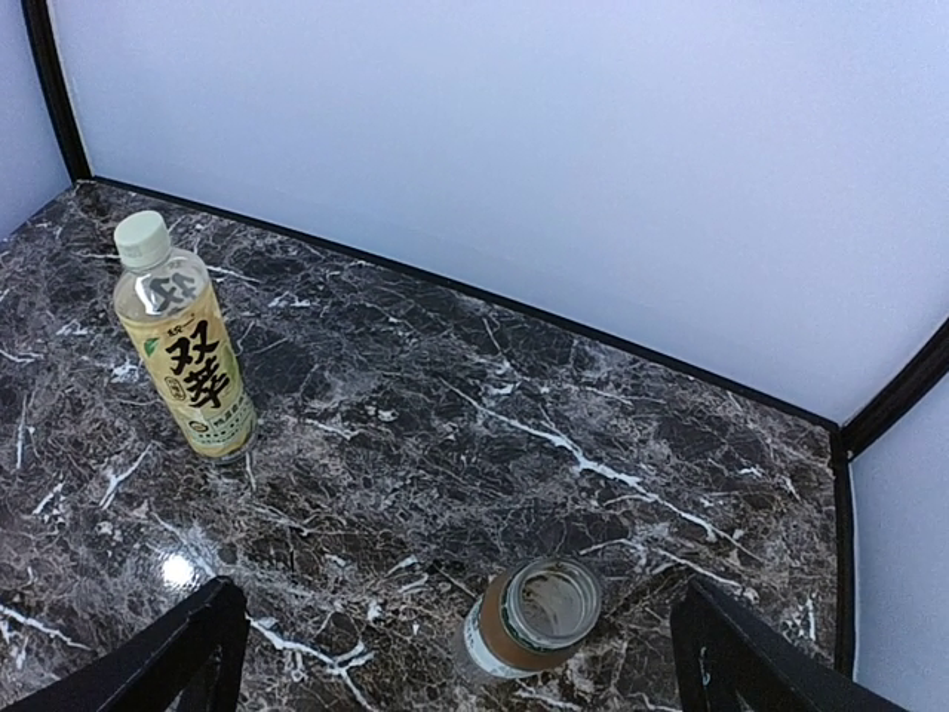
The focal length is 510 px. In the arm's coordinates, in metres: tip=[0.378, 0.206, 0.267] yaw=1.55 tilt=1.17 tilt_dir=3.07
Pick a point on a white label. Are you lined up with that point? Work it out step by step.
White label: pixel (482, 656)
Spot straight below the gripper: (414, 691)
Error right in the picture ≈ 0.027 m
Error up in the picture ≈ 0.011 m
Picture right, in the arm's axes = (cos(yaw), sin(yaw)) = (cos(1.55), sin(1.55)) = (0.021, 1.000)
Picture up, in the arm's axes = (-sin(yaw), cos(yaw)) = (-1.000, 0.021)
Move = error right × picture right + error up × picture up = 0.027 × (0.021, 1.000) + 0.011 × (-1.000, 0.021) = (-0.010, 0.027) m
Target = tip + move = (0.378, 0.206) + (-0.010, 0.027) = (0.368, 0.233) m
Length of the move = √((-0.010)² + 0.027²) = 0.029 m
Lined up (within 0.02 m)? 0.029 ≥ 0.02, so no
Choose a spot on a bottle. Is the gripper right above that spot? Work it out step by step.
Bottle: pixel (166, 300)
Spot straight below the gripper: (414, 691)
Error right in the picture ≈ -0.155 m
Error up in the picture ≈ 0.165 m
Picture right, in the arm's axes = (cos(yaw), sin(yaw)) = (cos(1.55), sin(1.55)) = (0.021, 1.000)
Picture up, in the arm's axes = (-sin(yaw), cos(yaw)) = (-1.000, 0.021)
Move = error right × picture right + error up × picture up = -0.155 × (0.021, 1.000) + 0.165 × (-1.000, 0.021) = (-0.168, -0.152) m
Target = tip + move = (0.378, 0.206) + (-0.168, -0.152) = (0.210, 0.054) m
Length of the move = √((-0.168)² + (-0.152)²) = 0.227 m
Lined up (within 0.02 m)? 0.227 ≥ 0.02, so no
